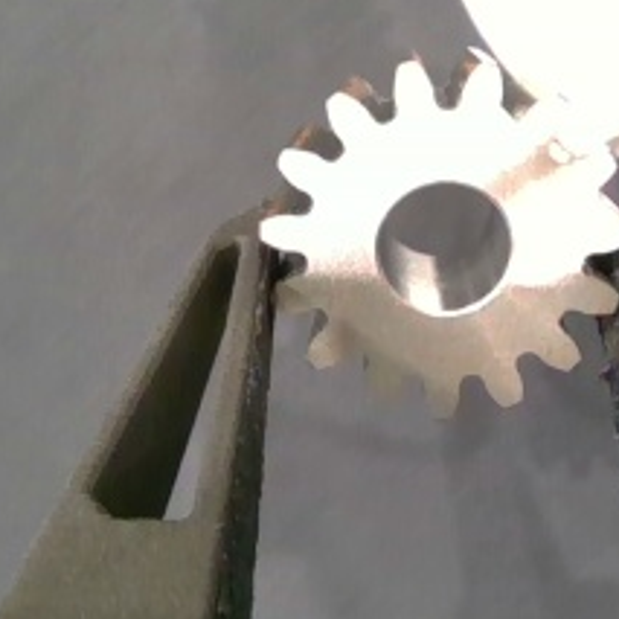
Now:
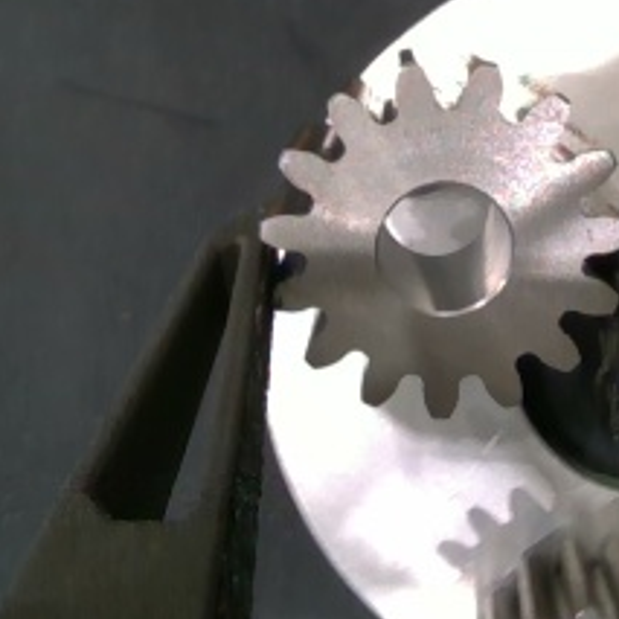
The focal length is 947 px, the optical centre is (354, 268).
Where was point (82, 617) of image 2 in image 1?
on the gripper
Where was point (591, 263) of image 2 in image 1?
on the gripper
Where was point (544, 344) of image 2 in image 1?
on the gripper
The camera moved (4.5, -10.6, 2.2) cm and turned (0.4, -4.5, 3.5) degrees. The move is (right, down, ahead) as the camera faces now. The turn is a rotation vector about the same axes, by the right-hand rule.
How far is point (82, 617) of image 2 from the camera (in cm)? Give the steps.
In image 1: it moves with the camera, so can't triangulate
Depth by eye ≈ 7.0 cm
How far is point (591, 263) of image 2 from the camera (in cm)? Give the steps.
In image 1: it moves with the camera, so can't triangulate
Depth by eye ≈ 11.1 cm
